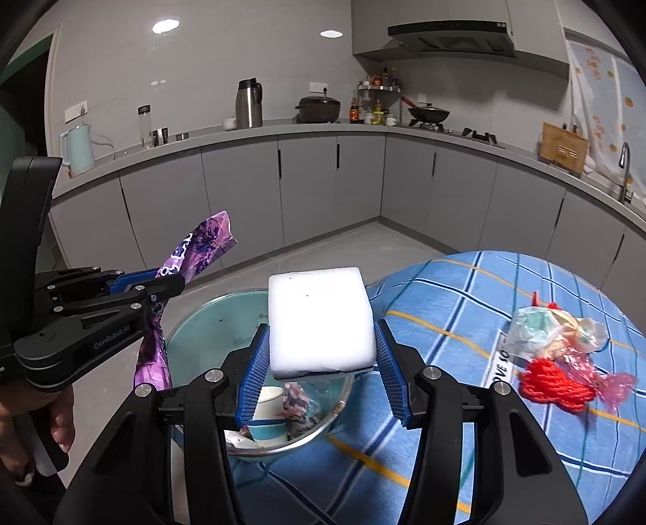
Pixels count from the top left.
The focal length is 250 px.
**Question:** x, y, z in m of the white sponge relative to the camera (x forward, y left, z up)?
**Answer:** 0.120, -0.001, -0.027

